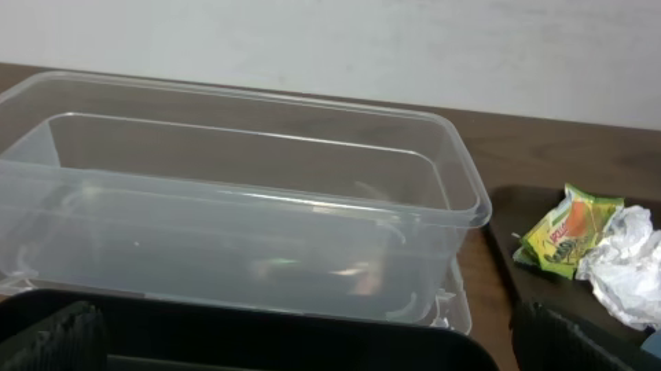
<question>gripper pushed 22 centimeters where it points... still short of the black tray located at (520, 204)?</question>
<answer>Yes</answer>
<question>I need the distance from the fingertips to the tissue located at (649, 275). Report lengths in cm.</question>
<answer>~34.6 centimeters</answer>
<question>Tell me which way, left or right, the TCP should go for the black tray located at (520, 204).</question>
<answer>Right</answer>
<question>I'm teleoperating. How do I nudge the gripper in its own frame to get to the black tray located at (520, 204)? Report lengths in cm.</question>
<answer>Right by 20.2 centimeters, down by 14.4 centimeters, forward by 29.0 centimeters</answer>
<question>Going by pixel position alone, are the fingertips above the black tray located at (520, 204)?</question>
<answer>No</answer>
